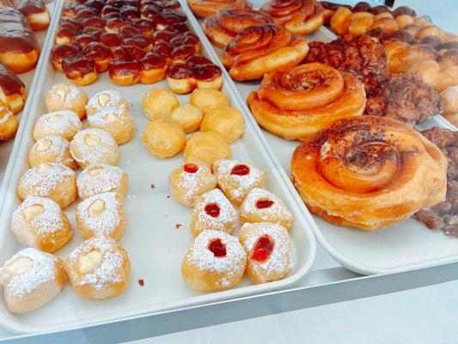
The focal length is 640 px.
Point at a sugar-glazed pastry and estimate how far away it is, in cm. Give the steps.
Position in the image: (99, 268)
Edges: (64, 269), (130, 267)
Apparent size = √((130 - 64)² + (269 - 267)²) = 66 px
Real size ≈ 5.1 cm
Depth = focal length × real size / apparent size = 640 × 5.1 / 66 = 49.5 cm
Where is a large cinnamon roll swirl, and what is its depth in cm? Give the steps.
Position in the image: (369, 173)
Edges: (291, 171), (444, 173)
Apparent size = √((444 - 291)² + (173 - 171)²) = 153 px
Real size ≈ 13.5 cm
Depth = focal length × real size / apparent size = 640 × 13.5 / 153 = 56.5 cm
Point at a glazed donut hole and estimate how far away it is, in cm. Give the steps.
Position in the image: (58, 125)
Edges: (33, 128), (80, 121)
Apparent size = √((80 - 33)² + (128 - 121)²) = 48 px
Real size ≈ 4.7 cm
Depth = focal length × real size / apparent size = 640 × 4.7 / 48 = 62.7 cm
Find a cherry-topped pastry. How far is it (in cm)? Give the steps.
Position in the image: (214, 261)
Edges: (186, 280), (240, 244)
Apparent size = √((240 - 186)² + (280 - 244)²) = 65 px
Real size ≈ 5.2 cm
Depth = focal length × real size / apparent size = 640 × 5.2 / 65 = 51.2 cm
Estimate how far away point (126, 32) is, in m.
0.823
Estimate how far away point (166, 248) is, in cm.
55.3
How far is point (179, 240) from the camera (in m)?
0.562
